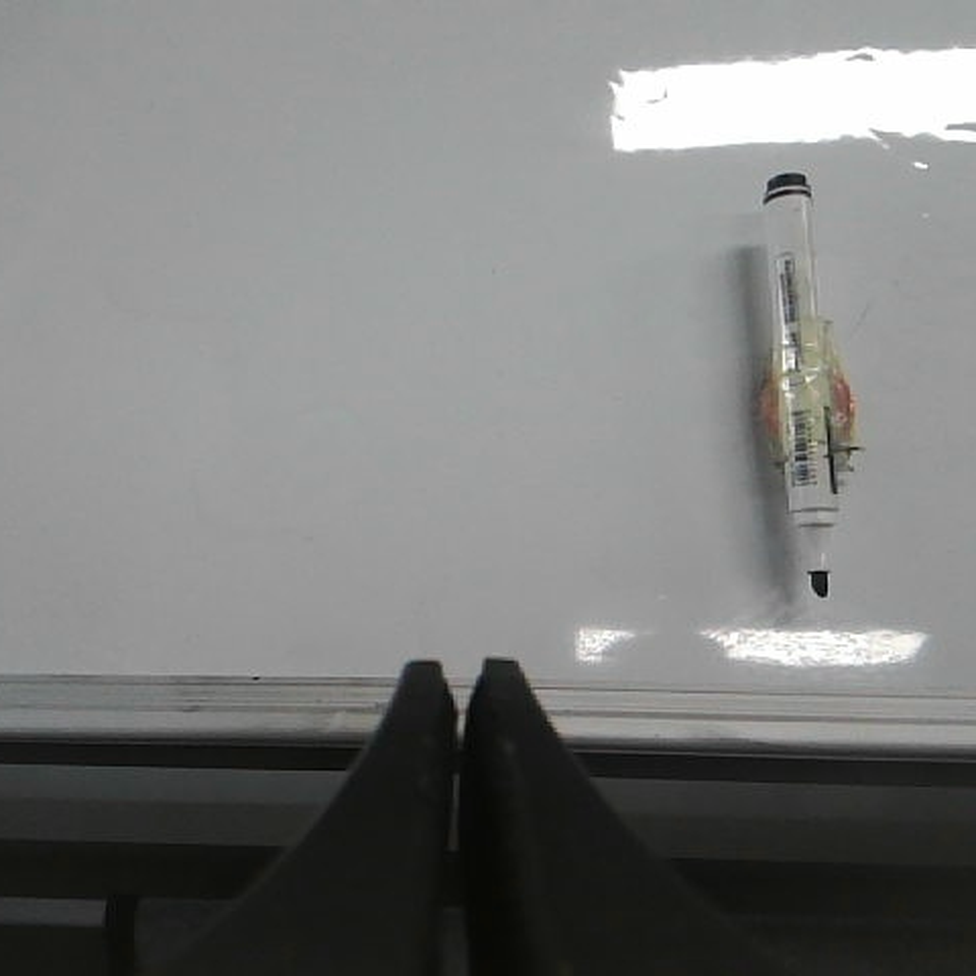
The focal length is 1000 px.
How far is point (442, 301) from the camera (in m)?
0.36
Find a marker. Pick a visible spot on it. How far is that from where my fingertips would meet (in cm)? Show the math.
Where the fingertips would meet: pixel (456, 732), depth ≈ 11.6 cm
Marker: pixel (814, 407), depth ≈ 31.1 cm
Ahead = object depth − fingertip depth = 31.1 − 11.6 = 19.5 cm
Right of the fingertips ≈ 11.0 cm
Down from the fingertips ≈ -4.5 cm
Straight-line distance = √(ahead² + right² + down²) = √(19.5² + 11.0² + (-4.5)²) = 22.8 cm
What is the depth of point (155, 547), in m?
0.33
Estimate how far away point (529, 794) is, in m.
0.09
